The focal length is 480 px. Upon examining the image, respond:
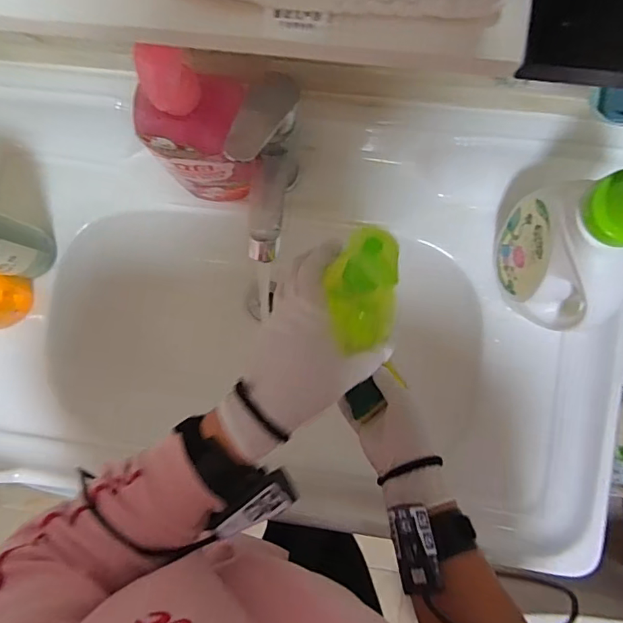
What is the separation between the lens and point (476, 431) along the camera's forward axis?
24.38 inches

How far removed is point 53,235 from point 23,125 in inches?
5.24

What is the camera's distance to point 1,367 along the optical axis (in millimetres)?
592

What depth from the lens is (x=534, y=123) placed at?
0.53 meters

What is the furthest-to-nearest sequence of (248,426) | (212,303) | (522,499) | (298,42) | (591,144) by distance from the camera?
(212,303) → (522,499) → (591,144) → (248,426) → (298,42)

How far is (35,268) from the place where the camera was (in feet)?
1.83

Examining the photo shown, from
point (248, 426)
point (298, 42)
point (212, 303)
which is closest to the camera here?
point (298, 42)

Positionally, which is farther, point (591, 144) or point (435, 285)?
point (435, 285)

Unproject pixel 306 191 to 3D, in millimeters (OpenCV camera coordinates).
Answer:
(-8, -145, 594)

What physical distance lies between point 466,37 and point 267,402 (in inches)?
10.24

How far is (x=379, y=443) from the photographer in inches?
20.17

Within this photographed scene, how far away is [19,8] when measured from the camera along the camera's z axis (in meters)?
0.25

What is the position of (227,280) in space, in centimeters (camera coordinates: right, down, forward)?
(-11.9, -4.3, 66.6)

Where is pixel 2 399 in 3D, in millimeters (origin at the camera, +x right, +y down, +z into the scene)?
(-404, 115, 591)

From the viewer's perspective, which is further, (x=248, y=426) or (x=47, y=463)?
(x=47, y=463)

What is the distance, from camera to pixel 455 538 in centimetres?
44.6

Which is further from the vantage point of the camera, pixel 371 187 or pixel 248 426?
pixel 371 187

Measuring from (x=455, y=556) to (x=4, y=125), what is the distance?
67.6cm

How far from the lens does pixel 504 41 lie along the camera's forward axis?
239mm

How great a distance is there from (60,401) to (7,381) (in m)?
0.07

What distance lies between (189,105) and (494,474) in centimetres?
53.3

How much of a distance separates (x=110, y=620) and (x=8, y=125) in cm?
55.7

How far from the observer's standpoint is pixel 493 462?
0.61 metres
